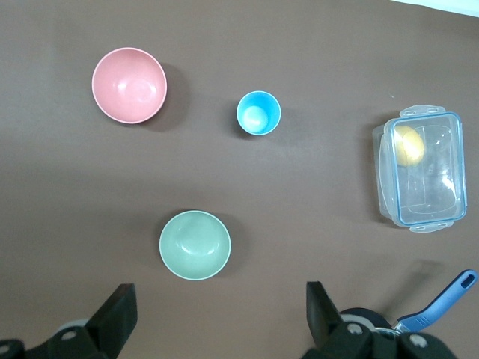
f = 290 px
need width of the blue bowl at (258, 111)
I need it in cm. Digits only. 8.2
need width of the green bowl at (195, 242)
I need it in cm. Digits only. 13.9
